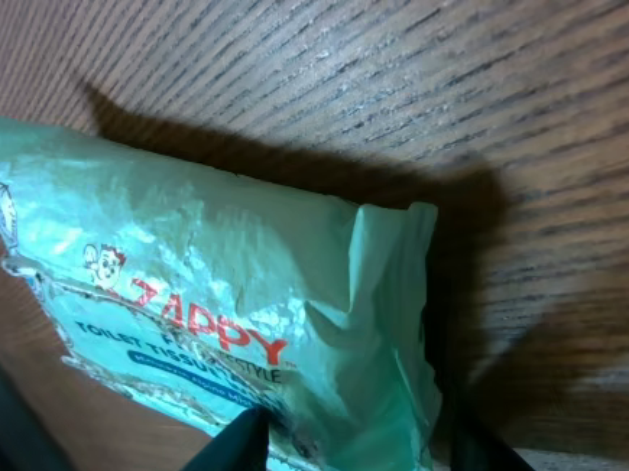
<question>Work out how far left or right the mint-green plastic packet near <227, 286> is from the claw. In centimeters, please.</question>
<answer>Something like 2.0 cm left.</answer>
